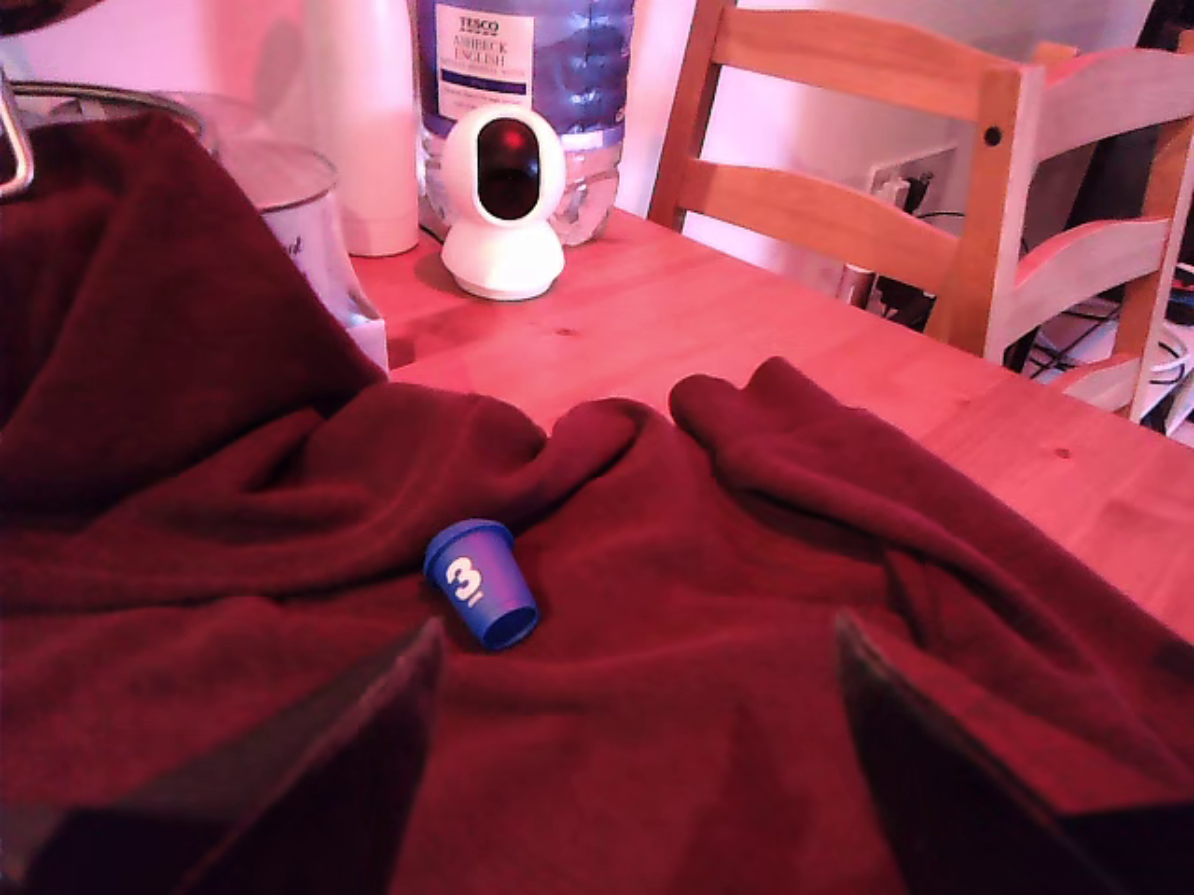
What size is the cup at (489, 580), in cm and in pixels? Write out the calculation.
True size ≈ 5.1 cm
Endpoints: (446, 527), (531, 631)
Apparent size = sqrt((531 - 446)^2 + (631 - 527)^2) = 134 px
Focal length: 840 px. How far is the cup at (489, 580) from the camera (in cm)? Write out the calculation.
Distance from the camera = focal length * true size / apparent size = 840 * 5.1 / 134 = 32.0 cm
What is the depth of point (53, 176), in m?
0.326
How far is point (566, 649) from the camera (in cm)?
30.6
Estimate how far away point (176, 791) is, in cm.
8.1
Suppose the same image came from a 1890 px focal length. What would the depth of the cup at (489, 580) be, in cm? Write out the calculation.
Distance from the camera = focal length * true size / apparent size = 1890 * 5.1 / 134 = 71.9 cm
